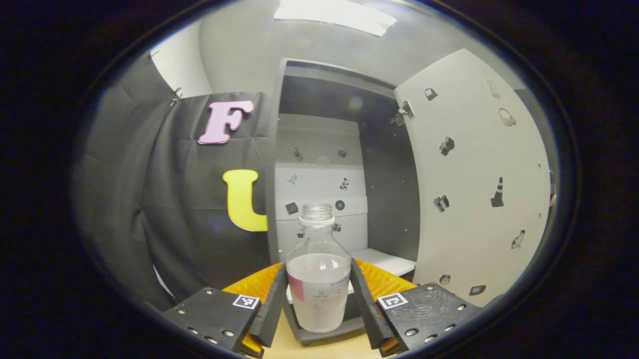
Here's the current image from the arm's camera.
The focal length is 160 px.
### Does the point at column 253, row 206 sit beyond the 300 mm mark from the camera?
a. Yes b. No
a

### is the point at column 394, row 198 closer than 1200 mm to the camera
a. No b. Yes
b

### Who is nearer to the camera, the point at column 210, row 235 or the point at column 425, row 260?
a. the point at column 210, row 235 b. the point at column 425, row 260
b

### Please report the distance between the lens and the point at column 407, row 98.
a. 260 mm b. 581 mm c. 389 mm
c

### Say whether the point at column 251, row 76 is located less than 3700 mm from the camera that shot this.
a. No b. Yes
b

